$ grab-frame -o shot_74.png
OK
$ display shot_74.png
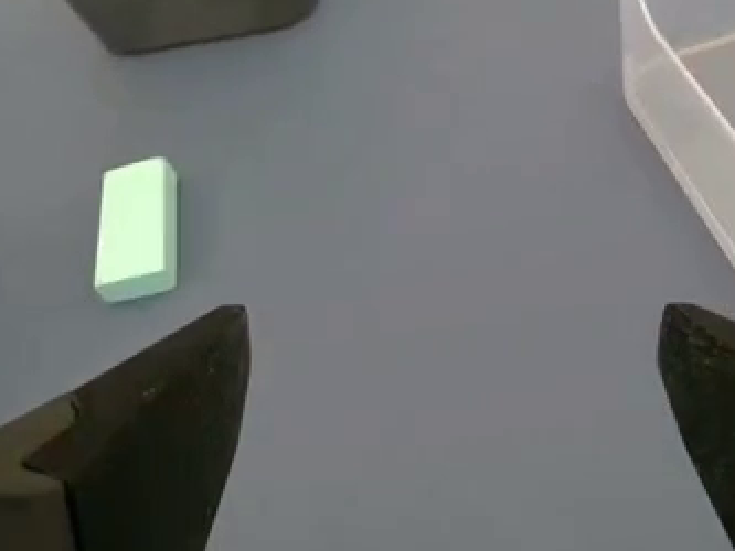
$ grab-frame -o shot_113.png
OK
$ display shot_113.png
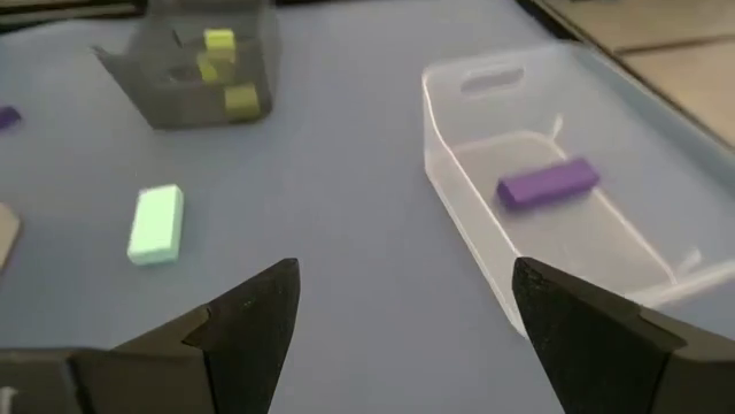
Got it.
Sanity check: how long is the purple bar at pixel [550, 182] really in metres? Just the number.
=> 0.078
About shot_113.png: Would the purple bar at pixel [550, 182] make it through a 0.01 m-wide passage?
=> No
